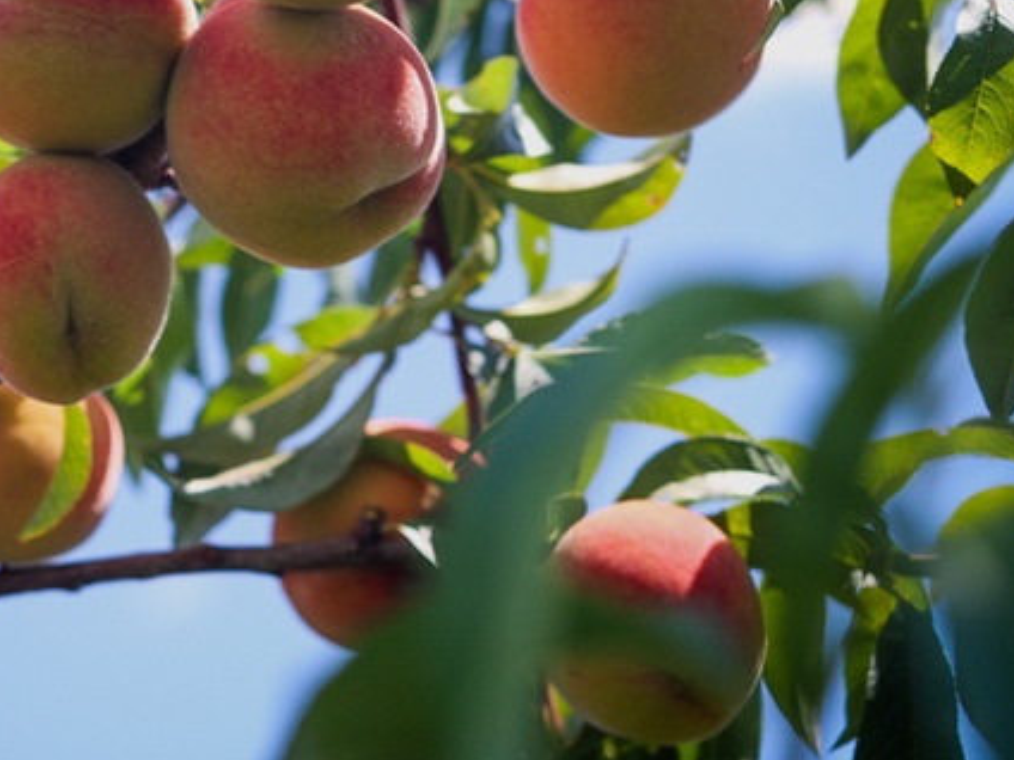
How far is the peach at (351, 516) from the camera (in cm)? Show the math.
Endpoints: (291, 607), (464, 441)
Actual span ≈ 6.6 cm
Span in pixels = √((464 - 291)² + (607 - 441)²) = 240 px
Focal length ≈ 3680 px
Distance = focal length · actual span / span in pixels = 3680 · 6.6 / 240 = 101.2 cm
